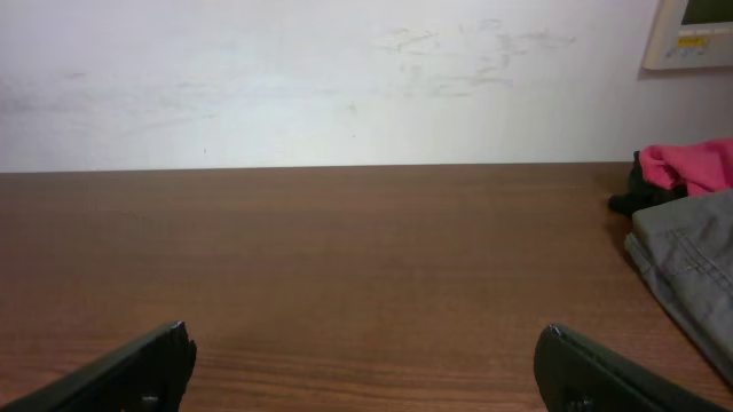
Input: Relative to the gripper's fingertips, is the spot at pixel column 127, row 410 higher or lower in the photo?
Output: lower
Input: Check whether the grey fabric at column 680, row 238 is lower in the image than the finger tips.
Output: no
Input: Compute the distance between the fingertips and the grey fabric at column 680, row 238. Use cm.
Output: 38.7 centimeters
